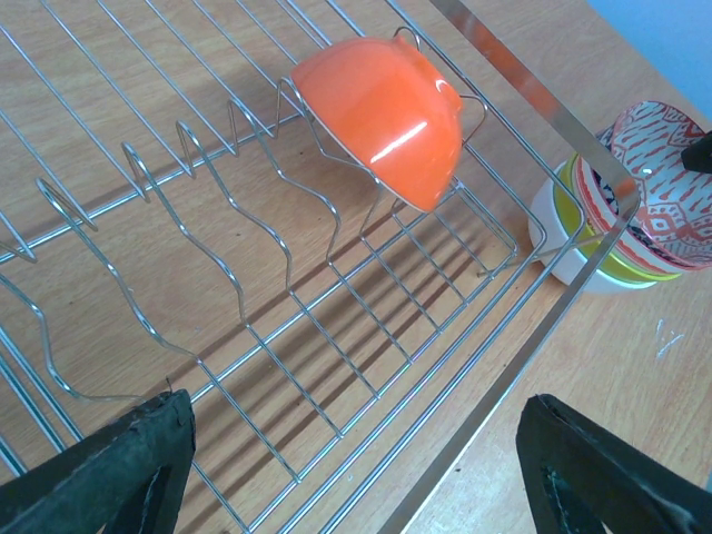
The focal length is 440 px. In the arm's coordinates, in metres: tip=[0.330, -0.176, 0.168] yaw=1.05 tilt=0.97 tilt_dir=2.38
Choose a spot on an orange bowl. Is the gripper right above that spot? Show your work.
Orange bowl: at (372, 89)
Spot straight below the gripper: (256, 458)
Gap right in the image ≈ 0.023 m
Gap up in the image ≈ 0.161 m
Image right, in the arm's axes = (cos(yaw), sin(yaw)) = (cos(1.05), sin(1.05)) = (0.498, 0.867)
Image up, in the arm's axes = (-sin(yaw), cos(yaw)) = (-0.867, 0.498)
Move = gap right × image right + gap up × image up = 0.023 × (0.498, 0.867) + 0.161 × (-0.867, 0.498) = (-0.128, 0.100) m
Goal = tip + move = (0.330, -0.176) + (-0.128, 0.100) = (0.202, -0.076) m
Length of the move = √((-0.128)² + 0.100²) = 0.162 m
Lined up (within 0.02 m)? 0.162 ≥ 0.02, so no
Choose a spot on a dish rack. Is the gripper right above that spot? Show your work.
Dish rack: at (448, 278)
Spot straight below the gripper: (256, 458)
Gap right in the image ≈ 0.125 m
Gap up in the image ≈ 0.124 m
Image right, in the arm's axes = (cos(yaw), sin(yaw)) = (cos(1.05), sin(1.05)) = (0.498, 0.867)
Image up, in the arm's axes = (-sin(yaw), cos(yaw)) = (-0.867, 0.498)
Move = gap right × image right + gap up × image up = 0.125 × (0.498, 0.867) + 0.124 × (-0.867, 0.498) = (-0.045, 0.170) m
Goal = tip + move = (0.330, -0.176) + (-0.045, 0.170) = (0.285, -0.006) m
Length of the move = √((-0.045)² + 0.170²) = 0.176 m
Lined up (within 0.02 m)? 0.176 ≥ 0.02, so no
